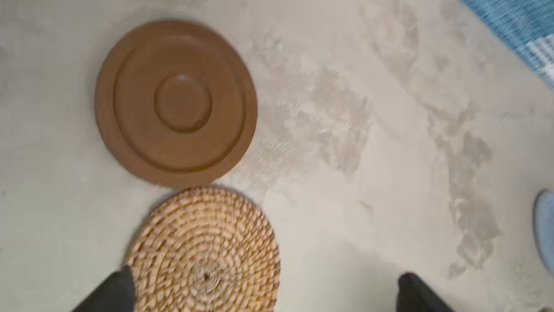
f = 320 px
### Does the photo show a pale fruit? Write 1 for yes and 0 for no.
0

